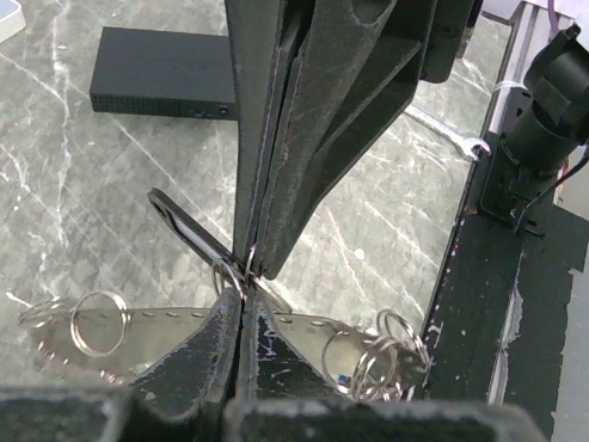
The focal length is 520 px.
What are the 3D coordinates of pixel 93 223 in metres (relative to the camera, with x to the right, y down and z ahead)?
(-0.175, 0.003, 0.441)

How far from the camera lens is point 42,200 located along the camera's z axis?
44.5cm

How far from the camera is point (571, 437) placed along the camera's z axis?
41.0 cm

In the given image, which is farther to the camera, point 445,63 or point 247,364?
point 445,63

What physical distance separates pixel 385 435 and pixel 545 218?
54.7cm

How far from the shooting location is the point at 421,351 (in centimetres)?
42.8

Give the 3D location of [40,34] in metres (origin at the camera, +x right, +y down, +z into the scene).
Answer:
(-0.277, -0.203, 0.552)

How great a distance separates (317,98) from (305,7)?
0.020 metres

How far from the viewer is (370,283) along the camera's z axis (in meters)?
0.457

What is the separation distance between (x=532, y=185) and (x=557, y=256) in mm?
72

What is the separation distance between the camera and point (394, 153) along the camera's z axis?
21.43 inches

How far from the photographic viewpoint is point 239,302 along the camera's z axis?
0.423 ft

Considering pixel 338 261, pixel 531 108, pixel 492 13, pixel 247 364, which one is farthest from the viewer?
pixel 492 13

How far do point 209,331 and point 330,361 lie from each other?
306mm

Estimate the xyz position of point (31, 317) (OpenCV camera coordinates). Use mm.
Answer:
(-205, 75, 389)

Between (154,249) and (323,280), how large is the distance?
0.148 meters

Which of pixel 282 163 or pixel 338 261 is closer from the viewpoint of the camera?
pixel 282 163

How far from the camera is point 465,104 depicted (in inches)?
23.83

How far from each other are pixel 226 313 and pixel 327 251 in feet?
1.154

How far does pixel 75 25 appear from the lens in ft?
1.865

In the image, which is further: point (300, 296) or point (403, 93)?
point (300, 296)

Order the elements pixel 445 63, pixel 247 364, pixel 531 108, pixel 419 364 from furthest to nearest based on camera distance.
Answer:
1. pixel 531 108
2. pixel 419 364
3. pixel 445 63
4. pixel 247 364

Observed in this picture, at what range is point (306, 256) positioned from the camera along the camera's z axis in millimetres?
461
